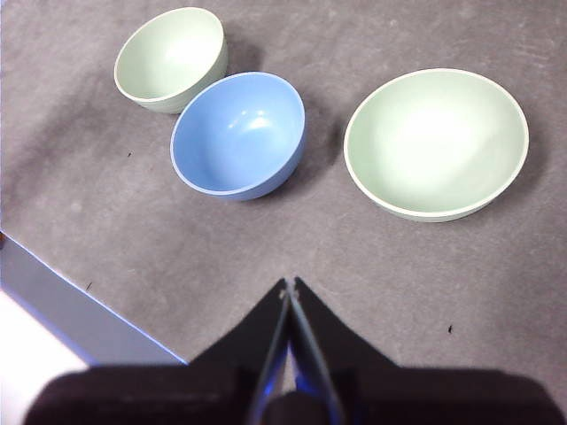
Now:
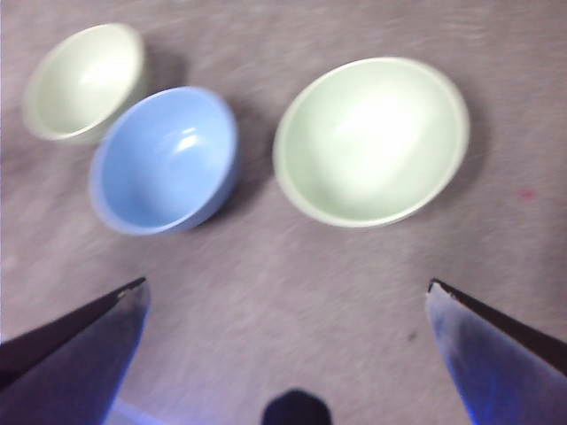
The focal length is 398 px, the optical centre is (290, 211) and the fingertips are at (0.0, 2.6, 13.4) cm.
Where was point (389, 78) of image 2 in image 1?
[457, 89]
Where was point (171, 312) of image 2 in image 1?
[221, 272]
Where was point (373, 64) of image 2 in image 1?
[444, 74]
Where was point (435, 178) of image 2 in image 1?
[490, 187]
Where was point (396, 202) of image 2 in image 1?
[450, 202]
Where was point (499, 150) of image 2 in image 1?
[554, 172]
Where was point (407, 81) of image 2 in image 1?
[474, 94]
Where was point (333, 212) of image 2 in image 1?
[388, 201]
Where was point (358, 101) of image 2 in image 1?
[423, 107]
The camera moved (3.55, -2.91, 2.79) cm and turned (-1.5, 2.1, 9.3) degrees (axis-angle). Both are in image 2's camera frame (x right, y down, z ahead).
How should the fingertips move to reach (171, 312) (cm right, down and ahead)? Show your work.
In image 1: (221, 272)
Lens distortion: small
Without the rotation = (221, 272) rotated by (1.5, -2.1, -9.3) degrees = (216, 273)
Shift in x = 216 - 171 = 45 px
Pixels from centre = 216 - 290 = -74 px
Depth = (focal length * move right - pixels from centre * move ahead) / shift = (398 * 3.55 - (-74) * 2.79) / 45 = (1412.9 - (-206.46)) / 45 = 1619.36 / 45 = 36.0 cm
Right of the camera = (x - centre x) * depth / focal length = (171 - 290) * 36.0 / 398 = -10.8 cm
Down from the camera = (y - centre y) * depth / focal length = (312 - 211) * 36.0 / 398 = 9.1 cm
Offset = (right, down, depth) - fingertips = (-10.8, 9.1, 36.0) - (0.0, 2.6, 13.4) = (-10.8, 6.5, 22.6) cm
Between the fingers? no
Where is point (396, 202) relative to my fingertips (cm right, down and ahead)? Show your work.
In image 1: (450, 202)
Lens distortion: small
Without the rotation = (450, 202) rotated by (1.5, -2.1, -9.3) degrees = (429, 168)
Shift in y = 168 - 202 = -34 px
Pixels from centre = 168 - 211 = -43 px
Depth = (focal length * move down - pixels from centre * move ahead) / shift = (398 * (-2.91) - (-43) * 2.79) / (-34) = (-1158.18 - (-119.97)) / (-34) = -1038.21 / (-34) = 30.5 cm
Right of the camera = (x - centre x) * depth / focal length = (396 - 290) * 30.5 / 398 = 8.1 cm
Down from the camera = (y - centre y) * depth / focal length = (202 - 211) * 30.5 / 398 = -0.7 cm
Offset = (right, down, depth) - fingertips = (8.1, -0.7, 30.5) - (0.0, 2.6, 13.4) = (8.1, -3.3, 17.1) cm
Between the fingers? no
